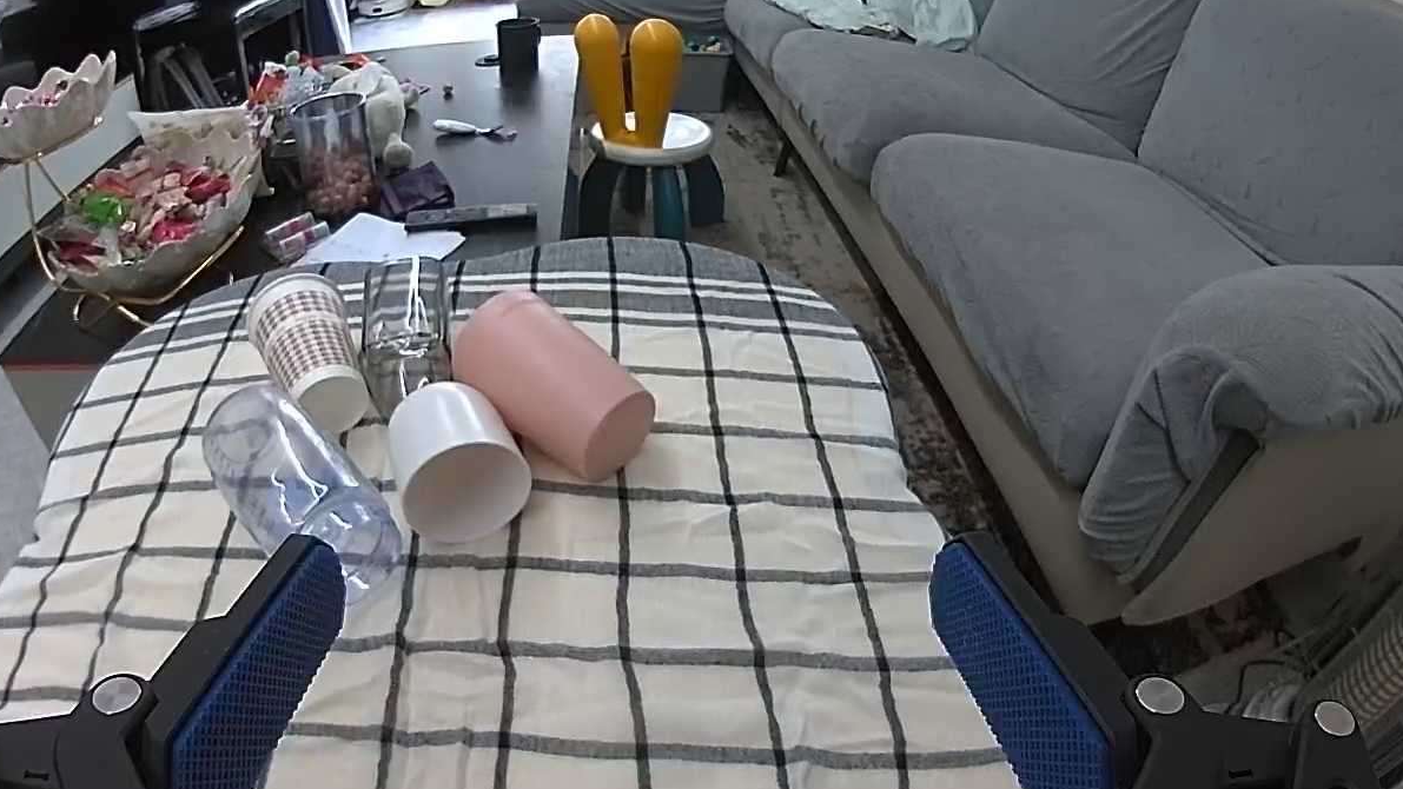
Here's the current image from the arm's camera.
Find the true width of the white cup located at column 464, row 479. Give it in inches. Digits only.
2.4
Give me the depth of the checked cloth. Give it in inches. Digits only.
10.5
